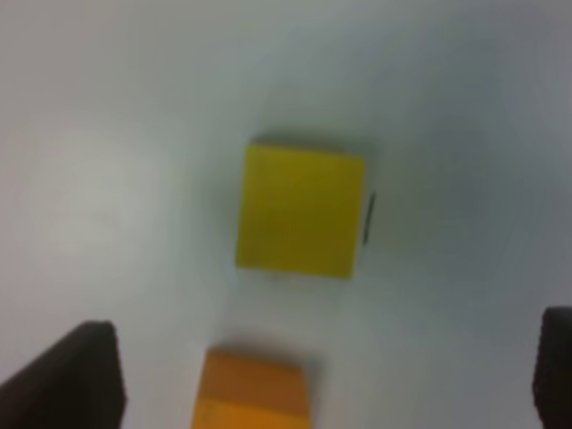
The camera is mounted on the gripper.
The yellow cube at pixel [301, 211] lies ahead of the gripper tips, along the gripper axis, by 7.7 cm.
